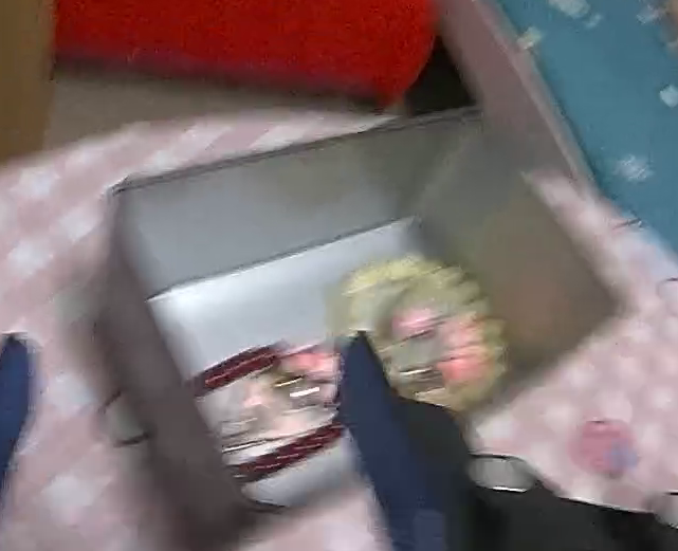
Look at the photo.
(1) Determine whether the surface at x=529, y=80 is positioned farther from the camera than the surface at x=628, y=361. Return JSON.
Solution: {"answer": true}
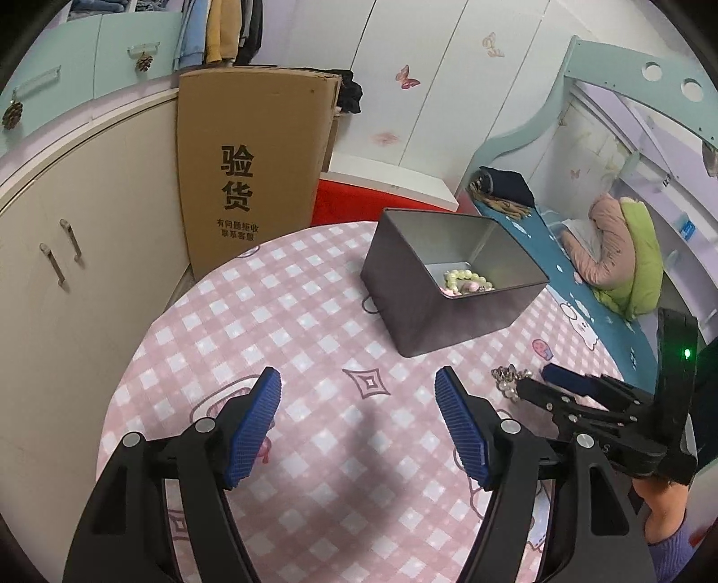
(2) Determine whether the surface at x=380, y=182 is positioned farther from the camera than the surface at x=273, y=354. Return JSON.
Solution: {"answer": true}
